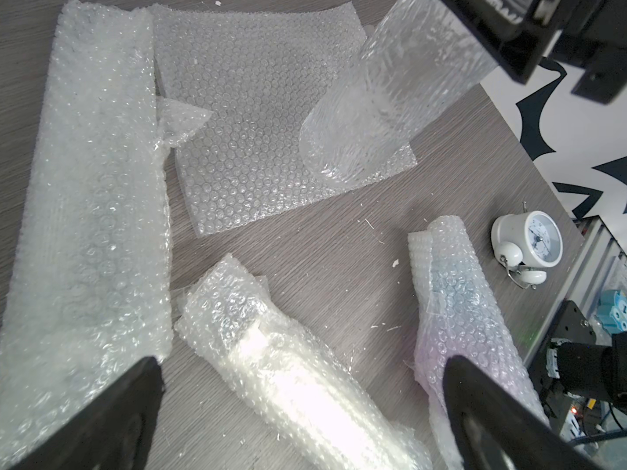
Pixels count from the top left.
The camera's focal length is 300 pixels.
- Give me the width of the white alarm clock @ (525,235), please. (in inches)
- around 3.8 in
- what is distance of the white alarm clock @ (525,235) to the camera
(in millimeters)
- around 399 mm
